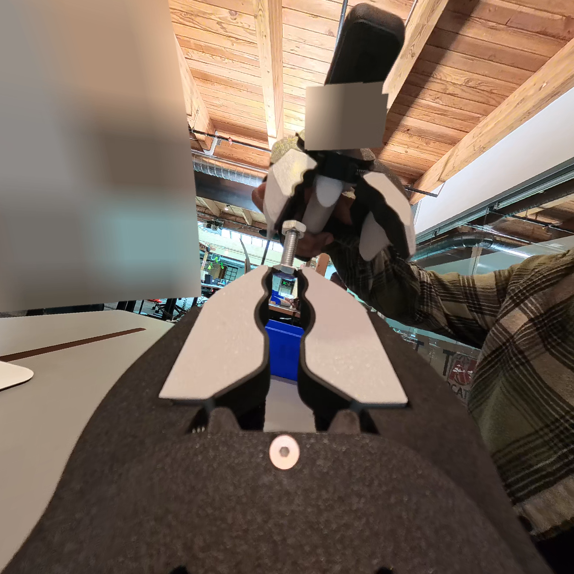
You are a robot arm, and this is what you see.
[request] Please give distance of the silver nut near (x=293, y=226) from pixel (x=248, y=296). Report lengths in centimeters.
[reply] Approx. 5.9 centimeters.
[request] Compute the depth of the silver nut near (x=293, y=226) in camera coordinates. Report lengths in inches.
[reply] Approx. 5.5 inches.
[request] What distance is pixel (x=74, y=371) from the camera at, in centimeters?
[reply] Approx. 33.8 centimeters.
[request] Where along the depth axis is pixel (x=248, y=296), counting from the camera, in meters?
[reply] Approx. 0.100 meters.
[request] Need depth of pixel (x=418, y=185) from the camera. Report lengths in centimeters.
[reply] Approx. 390.8 centimeters.
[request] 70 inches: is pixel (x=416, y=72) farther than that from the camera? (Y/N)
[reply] Y.
